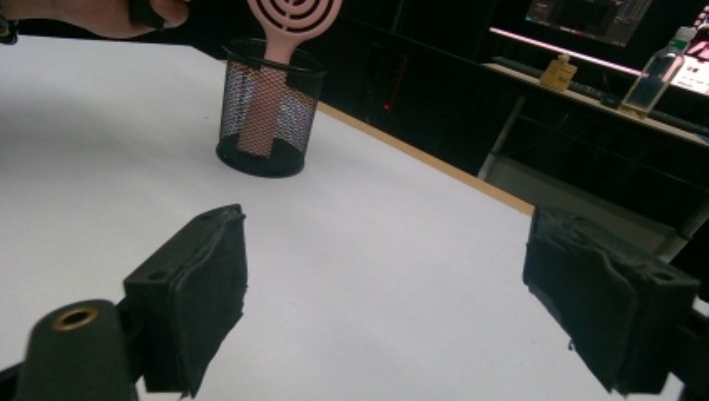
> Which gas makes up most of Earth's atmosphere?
nitrogen
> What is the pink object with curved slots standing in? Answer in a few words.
a black mesh cup
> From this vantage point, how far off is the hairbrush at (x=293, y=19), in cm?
30
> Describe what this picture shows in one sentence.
A pink paddle-shaped object with curved slots stands in a black mesh cup on a white table, with two dark gripper jaws in the foreground and part of a hand at the top left.
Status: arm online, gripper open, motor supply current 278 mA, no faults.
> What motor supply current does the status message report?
278 mA
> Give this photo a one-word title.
Tabletop
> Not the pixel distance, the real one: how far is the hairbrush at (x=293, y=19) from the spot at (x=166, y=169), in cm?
16
